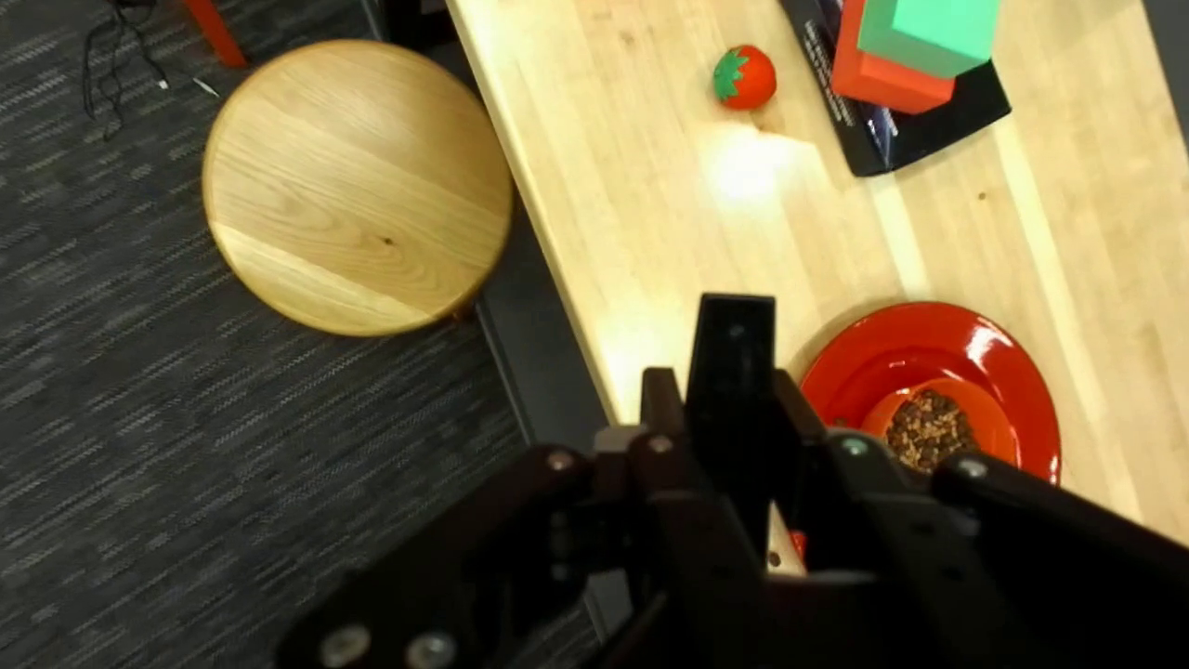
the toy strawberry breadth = 5 centimetres.
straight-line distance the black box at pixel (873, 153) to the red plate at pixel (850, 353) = 15 centimetres.
